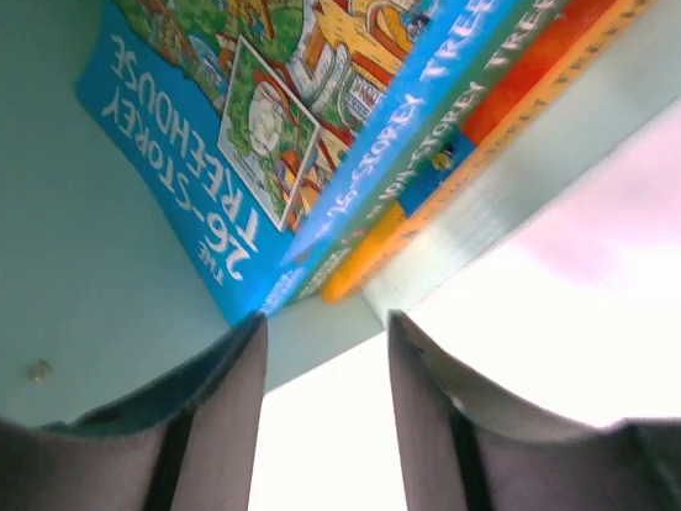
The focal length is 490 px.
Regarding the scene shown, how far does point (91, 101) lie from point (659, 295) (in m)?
0.222

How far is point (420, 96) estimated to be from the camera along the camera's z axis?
10.8 cm

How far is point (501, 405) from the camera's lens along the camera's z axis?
82mm

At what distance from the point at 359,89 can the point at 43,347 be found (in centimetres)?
12.9

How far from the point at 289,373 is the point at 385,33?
0.433ft

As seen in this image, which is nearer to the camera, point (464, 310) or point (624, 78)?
point (624, 78)

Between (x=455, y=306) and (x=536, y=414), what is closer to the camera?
(x=536, y=414)

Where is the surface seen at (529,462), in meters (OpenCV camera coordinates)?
(0.018, 0.020, 0.046)

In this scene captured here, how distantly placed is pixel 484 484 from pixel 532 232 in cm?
12.1

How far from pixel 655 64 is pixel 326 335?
5.76 inches

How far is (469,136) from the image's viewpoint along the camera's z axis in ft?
0.438

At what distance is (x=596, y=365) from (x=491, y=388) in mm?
88

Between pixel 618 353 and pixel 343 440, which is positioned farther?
pixel 343 440

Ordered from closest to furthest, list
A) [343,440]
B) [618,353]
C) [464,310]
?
[618,353], [464,310], [343,440]

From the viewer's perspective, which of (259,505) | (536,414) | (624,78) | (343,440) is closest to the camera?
(536,414)

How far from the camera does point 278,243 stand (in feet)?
0.494

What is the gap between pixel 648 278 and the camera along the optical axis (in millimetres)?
140

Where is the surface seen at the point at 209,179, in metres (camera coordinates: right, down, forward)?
(-0.045, -0.026, 0.168)

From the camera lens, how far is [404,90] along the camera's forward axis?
0.105m

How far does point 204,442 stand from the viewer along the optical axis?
0.255ft

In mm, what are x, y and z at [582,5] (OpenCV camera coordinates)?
(53, -54, 104)

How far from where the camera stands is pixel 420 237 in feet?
0.600

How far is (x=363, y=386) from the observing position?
0.867ft
